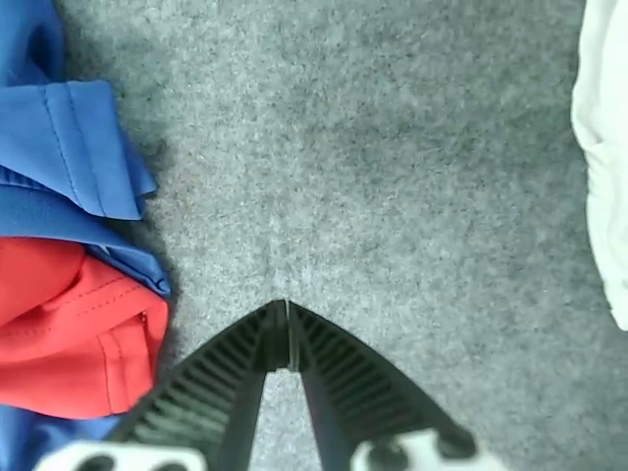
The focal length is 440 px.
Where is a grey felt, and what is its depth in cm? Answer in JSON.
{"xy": [365, 161], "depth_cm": 17.4}
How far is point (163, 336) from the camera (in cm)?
19.1
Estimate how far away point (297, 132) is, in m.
0.172
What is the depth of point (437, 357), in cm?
19.3
